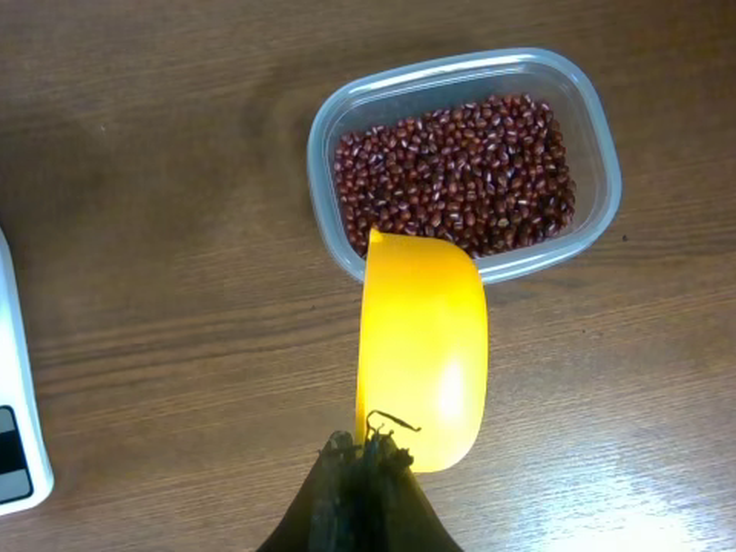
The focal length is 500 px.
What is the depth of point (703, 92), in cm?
35.2
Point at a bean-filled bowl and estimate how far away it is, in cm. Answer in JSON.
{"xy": [460, 154], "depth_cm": 29.4}
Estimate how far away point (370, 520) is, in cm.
7.1
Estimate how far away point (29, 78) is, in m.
0.336
